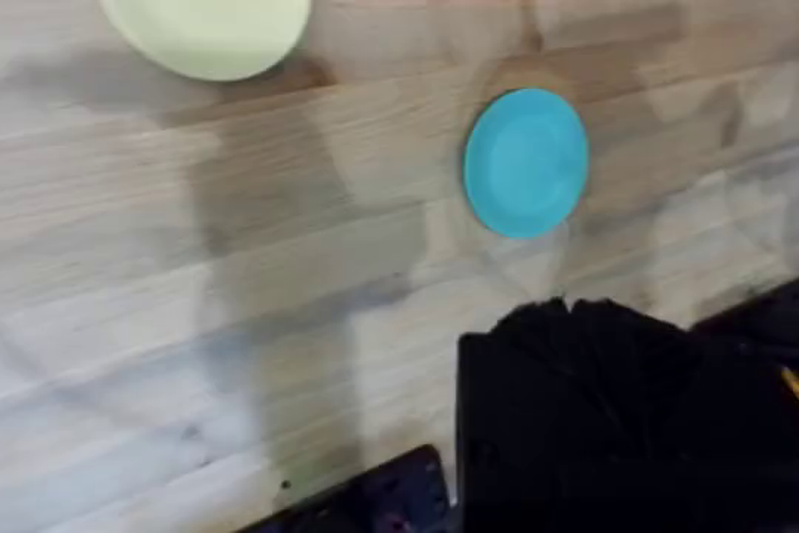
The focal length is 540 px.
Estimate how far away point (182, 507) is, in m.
0.373
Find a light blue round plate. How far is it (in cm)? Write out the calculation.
Position in the image: (527, 147)
Edges: (526, 89), (526, 237)
Size in the image = 237 - 89 = 148 px
Actual size ≈ 11.5 cm
Depth = focal length · actual size / size in the image = 540 · 11.5 / 148 = 42.0 cm
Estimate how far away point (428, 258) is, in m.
0.413
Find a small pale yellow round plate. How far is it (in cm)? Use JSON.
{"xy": [215, 39], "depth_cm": 31.8}
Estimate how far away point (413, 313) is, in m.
0.419
